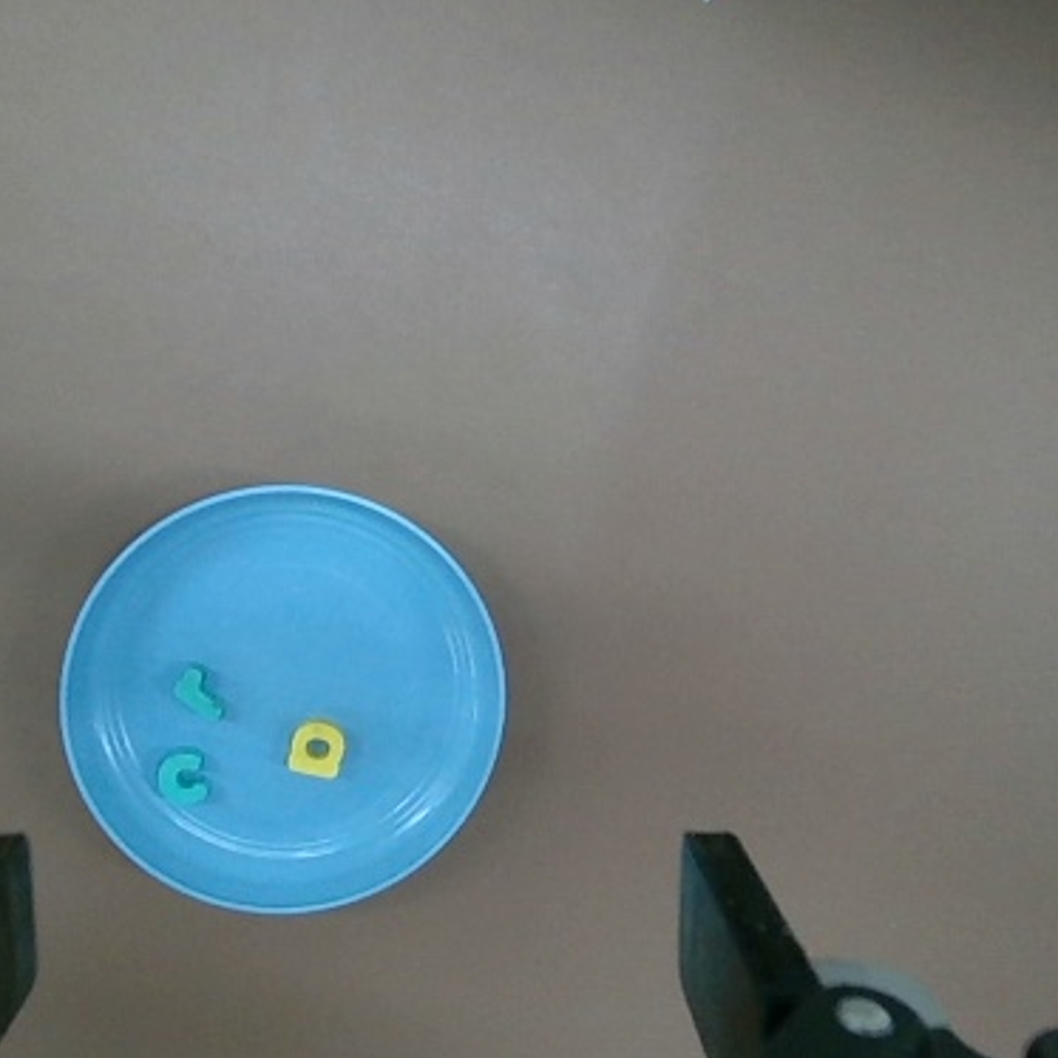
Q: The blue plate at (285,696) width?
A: Roughly 20 centimeters.
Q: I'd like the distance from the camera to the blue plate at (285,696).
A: Roughly 51 centimeters.
